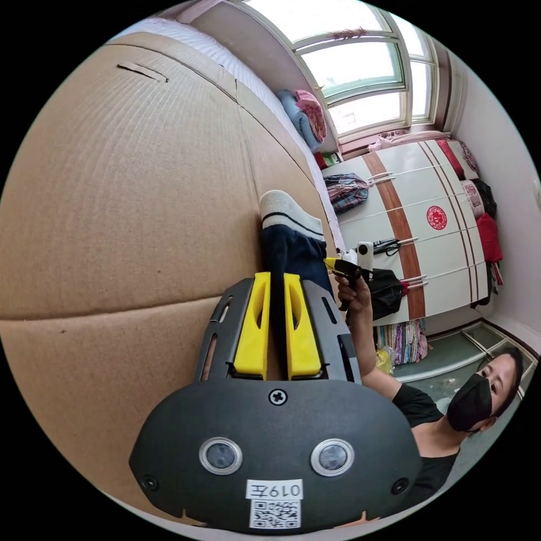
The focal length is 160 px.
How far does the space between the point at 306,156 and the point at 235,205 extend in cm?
150.1

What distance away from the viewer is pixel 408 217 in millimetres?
1986

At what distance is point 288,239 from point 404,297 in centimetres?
280.1

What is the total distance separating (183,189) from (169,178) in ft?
0.084

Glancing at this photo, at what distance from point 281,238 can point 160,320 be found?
0.709ft

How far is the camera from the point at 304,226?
36.8cm

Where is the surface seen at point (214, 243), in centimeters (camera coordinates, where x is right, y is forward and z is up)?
(-8.1, 20.9, 4.4)

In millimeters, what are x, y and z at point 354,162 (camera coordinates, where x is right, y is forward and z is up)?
(1581, 2360, 2165)

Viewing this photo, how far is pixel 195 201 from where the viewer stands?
0.631 feet

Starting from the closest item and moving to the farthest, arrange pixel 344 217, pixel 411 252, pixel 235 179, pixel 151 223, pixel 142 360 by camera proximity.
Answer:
pixel 142 360
pixel 151 223
pixel 235 179
pixel 411 252
pixel 344 217

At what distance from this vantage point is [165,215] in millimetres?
151

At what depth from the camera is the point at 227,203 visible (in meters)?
0.248

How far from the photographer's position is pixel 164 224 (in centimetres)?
14.9

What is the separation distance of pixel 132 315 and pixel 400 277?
9.857ft

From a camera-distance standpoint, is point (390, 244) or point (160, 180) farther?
point (390, 244)

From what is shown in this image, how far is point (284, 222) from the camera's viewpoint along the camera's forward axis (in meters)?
0.281

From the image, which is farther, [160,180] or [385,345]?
[385,345]

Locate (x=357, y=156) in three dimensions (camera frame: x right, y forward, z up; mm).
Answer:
(1649, 2330, 2308)

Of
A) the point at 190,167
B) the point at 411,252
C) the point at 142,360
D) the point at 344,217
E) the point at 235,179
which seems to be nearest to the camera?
the point at 142,360

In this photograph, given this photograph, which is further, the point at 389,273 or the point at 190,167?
the point at 389,273

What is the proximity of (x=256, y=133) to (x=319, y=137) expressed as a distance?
2035 millimetres

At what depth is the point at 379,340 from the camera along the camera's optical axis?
2313 mm

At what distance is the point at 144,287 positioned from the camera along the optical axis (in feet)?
0.397
